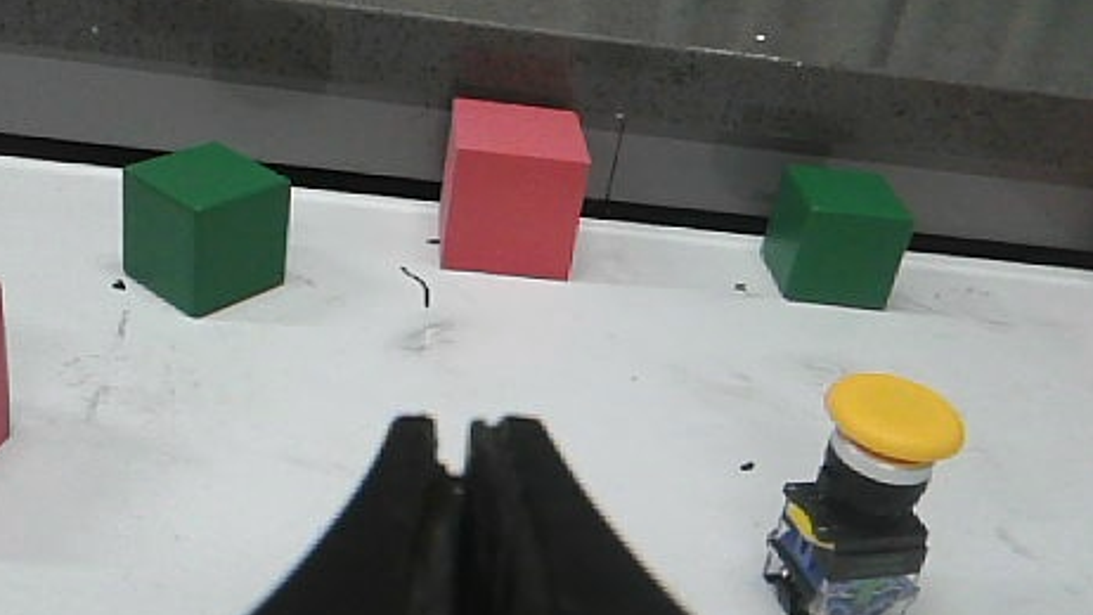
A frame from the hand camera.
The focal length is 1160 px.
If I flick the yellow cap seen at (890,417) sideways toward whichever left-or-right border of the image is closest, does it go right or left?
right
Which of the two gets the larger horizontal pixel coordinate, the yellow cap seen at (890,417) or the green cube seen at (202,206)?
the yellow cap
